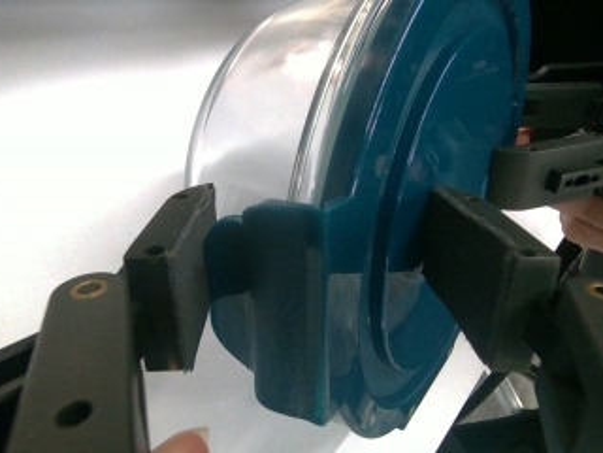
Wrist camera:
Prompt: Which has the larger depth value, the spot at [40, 210] or the spot at [123, 170]?
Response: spot at [123, 170]

Prompt: Which of these is closer to the viewer: the spot at [162, 427] or the spot at [558, 435]?
Response: spot at [558, 435]

Prompt: Depth of the spot at [108, 119] from the viewer (cm)? Digits only.
Response: 16.2

Prompt: What's the depth of the spot at [23, 272] in this frame (cm)? Digits only.
Response: 12.9

Prompt: What depth would a depth sensor at the camera report for the spot at [130, 100] (cm)? Digits only.
Response: 17.1

Prompt: Distance of the spot at [558, 435] relative to the spot at [162, 427] (cm)? Digits only.
Response: 12.2

Prompt: Please estimate how far the spot at [23, 272] lies from the spot at [40, 210]. (Unit: cm) Digits only.
Response: 2.2

